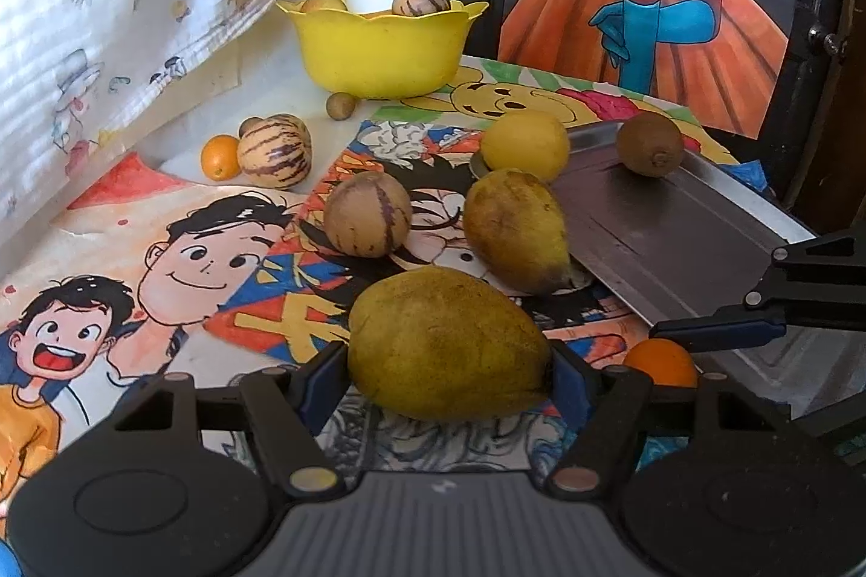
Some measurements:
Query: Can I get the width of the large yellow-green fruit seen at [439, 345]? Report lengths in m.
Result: 0.063m
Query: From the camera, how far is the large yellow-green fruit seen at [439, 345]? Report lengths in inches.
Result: 5.0in
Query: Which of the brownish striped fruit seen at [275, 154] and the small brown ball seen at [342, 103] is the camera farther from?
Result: the small brown ball
